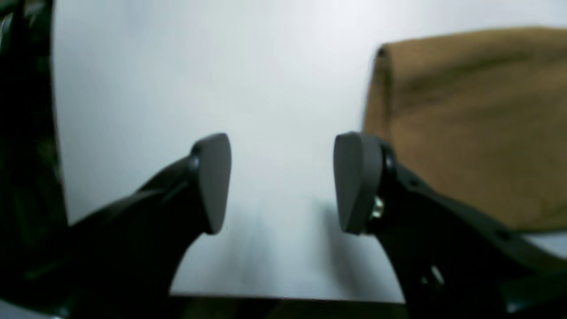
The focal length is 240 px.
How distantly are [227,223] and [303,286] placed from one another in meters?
0.087

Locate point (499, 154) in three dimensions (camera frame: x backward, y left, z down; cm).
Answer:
(-17.3, -15.3, -0.5)

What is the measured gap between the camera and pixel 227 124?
0.210m

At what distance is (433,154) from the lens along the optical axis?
18.0 centimetres

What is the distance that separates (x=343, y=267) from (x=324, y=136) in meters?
0.112

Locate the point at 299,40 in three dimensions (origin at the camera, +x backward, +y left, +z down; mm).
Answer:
(-190, -9, -96)

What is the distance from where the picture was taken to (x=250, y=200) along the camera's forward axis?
21.4cm

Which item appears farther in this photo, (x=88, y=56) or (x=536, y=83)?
(x=88, y=56)

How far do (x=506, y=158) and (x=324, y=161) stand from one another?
0.131 metres

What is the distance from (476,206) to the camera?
0.179 meters

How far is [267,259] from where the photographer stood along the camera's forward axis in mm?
217

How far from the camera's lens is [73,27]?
22.6cm

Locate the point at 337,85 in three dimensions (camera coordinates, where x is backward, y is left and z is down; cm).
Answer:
(-18.9, -3.9, -6.0)

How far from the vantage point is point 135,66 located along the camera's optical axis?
0.220 m

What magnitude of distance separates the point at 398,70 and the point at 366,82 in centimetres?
2.3

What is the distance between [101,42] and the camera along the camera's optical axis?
0.222 m

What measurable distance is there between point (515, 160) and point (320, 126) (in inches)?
5.60

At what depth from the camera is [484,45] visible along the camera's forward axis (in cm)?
16.5
